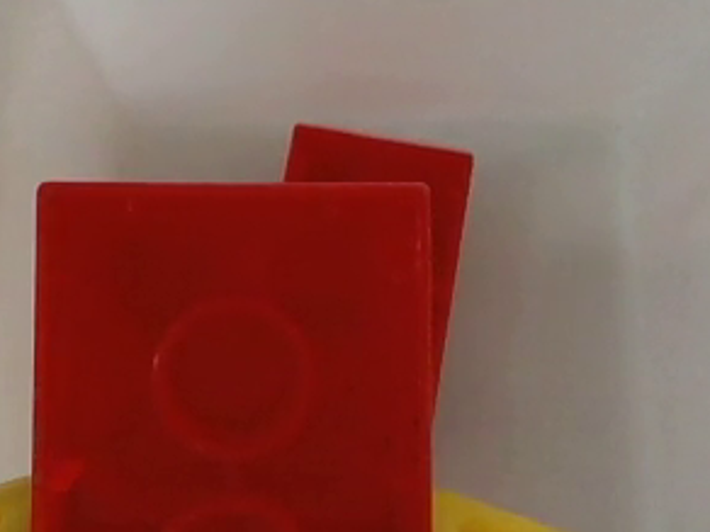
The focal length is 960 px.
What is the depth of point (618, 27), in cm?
14.1
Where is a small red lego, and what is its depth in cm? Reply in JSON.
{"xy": [387, 219], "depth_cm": 7.4}
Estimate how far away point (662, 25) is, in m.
0.135
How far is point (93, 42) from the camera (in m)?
0.154
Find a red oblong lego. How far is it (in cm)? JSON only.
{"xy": [237, 482], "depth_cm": 7.3}
